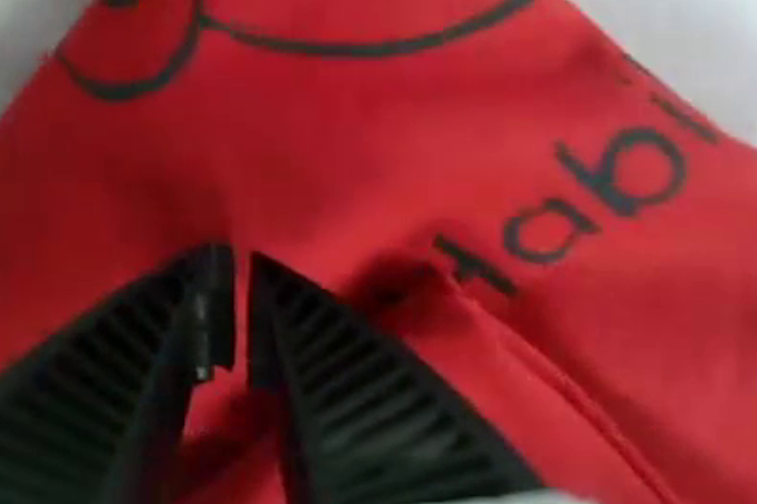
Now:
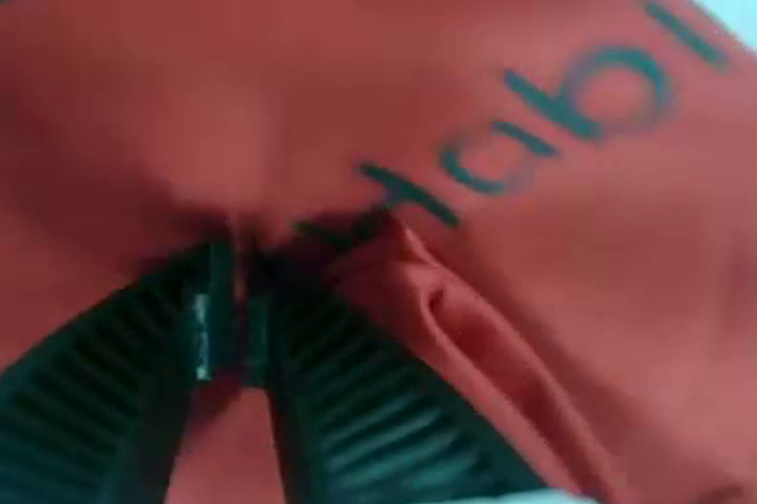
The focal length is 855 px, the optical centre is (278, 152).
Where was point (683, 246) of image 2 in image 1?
[697, 303]
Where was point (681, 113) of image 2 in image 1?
[689, 187]
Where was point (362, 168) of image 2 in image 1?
[424, 239]
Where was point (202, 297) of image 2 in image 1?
on the gripper
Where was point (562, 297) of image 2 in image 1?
[597, 351]
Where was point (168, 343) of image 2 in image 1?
on the gripper
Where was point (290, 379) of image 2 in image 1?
on the gripper
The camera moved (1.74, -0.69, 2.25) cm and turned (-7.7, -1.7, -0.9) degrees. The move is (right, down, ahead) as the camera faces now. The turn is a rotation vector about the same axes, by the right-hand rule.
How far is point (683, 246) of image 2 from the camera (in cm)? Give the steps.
Match in image 1: (697, 303)
Lens distortion: small
Without the rotation = (697, 303) rotated by (7.7, 1.7, 0.9) degrees = (721, 195)
Shift in y = 195 - 246 = -51 px
Pixels from centre = 195 - 152 = 43 px
Depth = (focal length * move down - pixels from centre * move ahead) / shift = (855 * (-0.69) - 43 * 2.25) / (-51) = (-589.95 - 96.75) / (-51) = -686.7 / (-51) = 13.5 cm
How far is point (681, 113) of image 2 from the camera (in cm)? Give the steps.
Match in image 1: (689, 187)
Lens distortion: small
Without the rotation = (689, 187) rotated by (7.7, 1.7, 0.9) degrees = (722, 78)
Shift in x = 722 - 681 = 41 px
Pixels from centre = 722 - 278 = 444 px
Depth = (focal length * move right - pixels from centre * move ahead) / shift = (855 * 1.74 - 444 * 2.25) / 41 = (1487.7 - 999) / 41 = 488.7 / 41 = 11.9 cm
